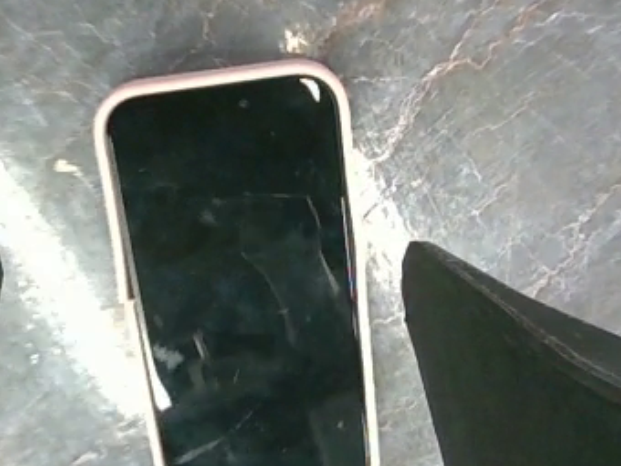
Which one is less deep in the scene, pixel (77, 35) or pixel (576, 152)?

pixel (77, 35)

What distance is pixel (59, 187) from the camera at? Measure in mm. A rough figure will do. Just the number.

218

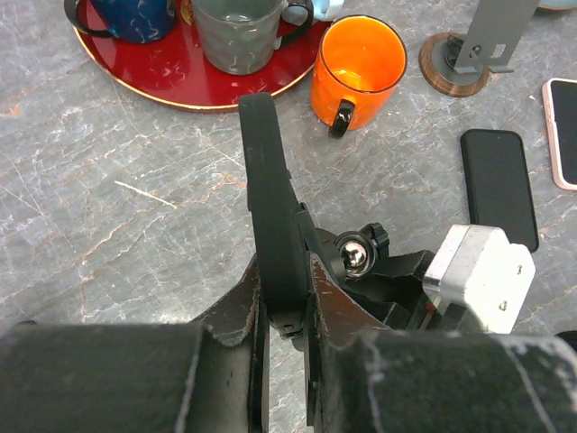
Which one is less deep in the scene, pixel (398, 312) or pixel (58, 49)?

pixel (398, 312)

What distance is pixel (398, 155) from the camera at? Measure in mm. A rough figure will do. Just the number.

413

